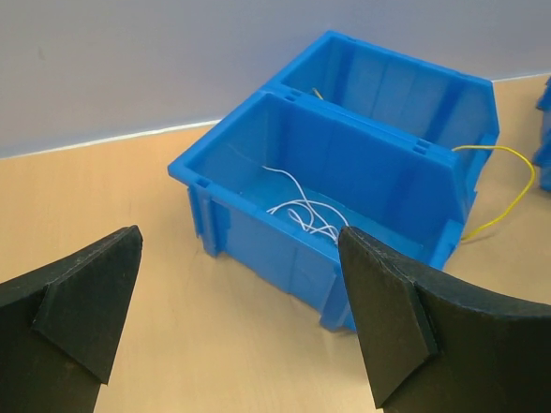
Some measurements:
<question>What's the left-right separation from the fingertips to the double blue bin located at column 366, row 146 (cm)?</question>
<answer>Probably 11.5 cm right.</answer>
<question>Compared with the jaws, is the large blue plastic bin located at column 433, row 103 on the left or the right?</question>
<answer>From what I can see, right.</answer>
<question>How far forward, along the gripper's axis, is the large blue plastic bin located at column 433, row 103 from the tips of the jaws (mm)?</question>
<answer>280 mm ahead.</answer>
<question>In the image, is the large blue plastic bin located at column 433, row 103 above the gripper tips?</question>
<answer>Yes.</answer>
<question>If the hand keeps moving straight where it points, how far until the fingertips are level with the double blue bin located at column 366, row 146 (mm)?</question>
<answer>About 174 mm.</answer>
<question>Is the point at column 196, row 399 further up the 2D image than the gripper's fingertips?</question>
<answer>No.</answer>
